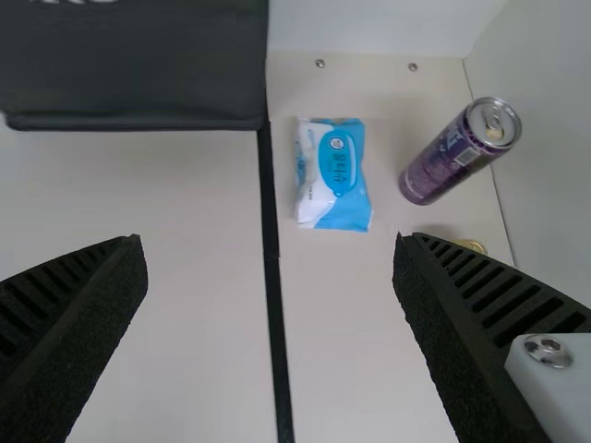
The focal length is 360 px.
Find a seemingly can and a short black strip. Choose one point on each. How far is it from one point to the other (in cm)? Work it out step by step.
Seemingly can: at (485, 129), depth ≈ 32.7 cm
Short black strip: at (273, 272), depth ≈ 41.6 cm
Gap in the image plane ≈ 24.3 cm
Depth gap = 41.6 − 32.7 = 8.9 cm
Distance = √(gap in the image plane² + depth gap²) = √(24.3² + 8.9²) = 25.9 cm
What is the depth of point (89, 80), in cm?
36.9
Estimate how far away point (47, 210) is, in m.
0.400
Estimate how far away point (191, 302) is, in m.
0.393
